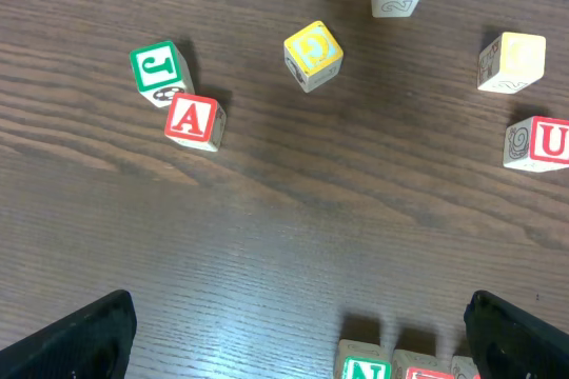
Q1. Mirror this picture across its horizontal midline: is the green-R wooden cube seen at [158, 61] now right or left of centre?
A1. left

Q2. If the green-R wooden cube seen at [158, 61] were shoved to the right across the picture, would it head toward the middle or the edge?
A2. the middle

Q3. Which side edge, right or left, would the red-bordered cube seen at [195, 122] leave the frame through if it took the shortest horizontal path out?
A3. left

